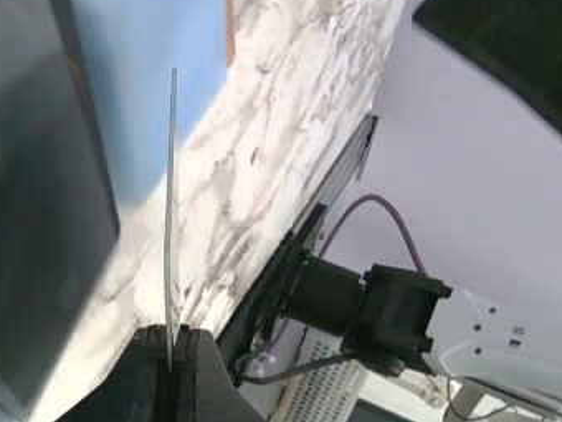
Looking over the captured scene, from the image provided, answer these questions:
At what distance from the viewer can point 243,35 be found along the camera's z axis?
0.255 meters

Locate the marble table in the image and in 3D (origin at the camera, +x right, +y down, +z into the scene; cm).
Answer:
[300, 71], at (1.0, -7.6, 36.9)

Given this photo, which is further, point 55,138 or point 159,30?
point 159,30

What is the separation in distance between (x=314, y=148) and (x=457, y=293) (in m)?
0.163

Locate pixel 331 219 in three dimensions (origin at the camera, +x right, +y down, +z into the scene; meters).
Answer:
(0.059, 0.011, 0.801)

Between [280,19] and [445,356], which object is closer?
[280,19]

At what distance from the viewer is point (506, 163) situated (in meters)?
0.803

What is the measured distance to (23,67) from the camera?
105 millimetres

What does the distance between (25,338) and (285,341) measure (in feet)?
1.912

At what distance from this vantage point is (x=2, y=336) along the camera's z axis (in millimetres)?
121

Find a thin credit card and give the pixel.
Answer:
(171, 197)

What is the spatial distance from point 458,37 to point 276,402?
958 mm

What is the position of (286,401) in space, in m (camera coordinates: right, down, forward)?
(0.009, 0.315, 1.061)

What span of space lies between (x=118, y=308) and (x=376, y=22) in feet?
1.386

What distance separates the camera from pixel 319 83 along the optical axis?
441mm

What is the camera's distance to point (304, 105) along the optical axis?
420 millimetres

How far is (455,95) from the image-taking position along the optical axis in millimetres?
781

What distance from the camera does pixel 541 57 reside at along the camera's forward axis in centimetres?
13.7

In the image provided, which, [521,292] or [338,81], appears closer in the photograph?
[338,81]
